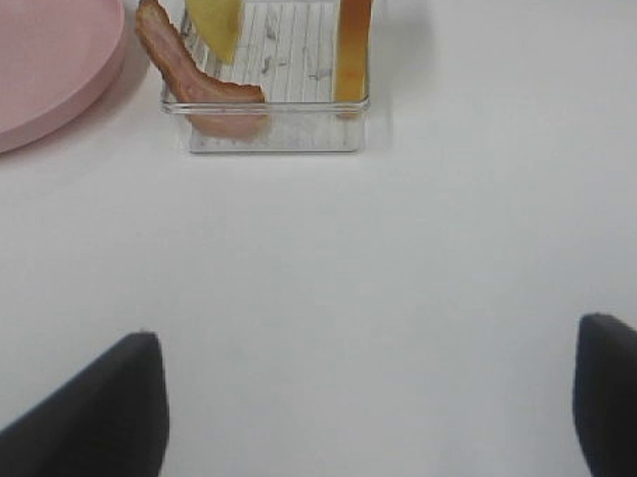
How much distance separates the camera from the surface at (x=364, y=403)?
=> Roughly 36.5 centimeters.
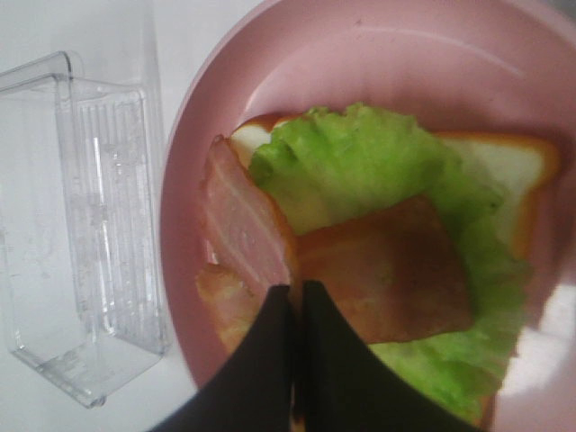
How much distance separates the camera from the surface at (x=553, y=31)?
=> Roughly 11.0 centimeters.
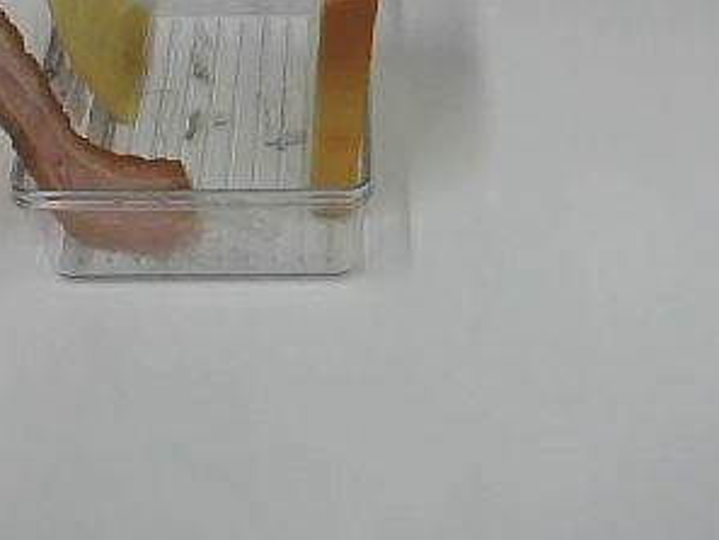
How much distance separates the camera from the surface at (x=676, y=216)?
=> Roughly 49.4 centimeters.
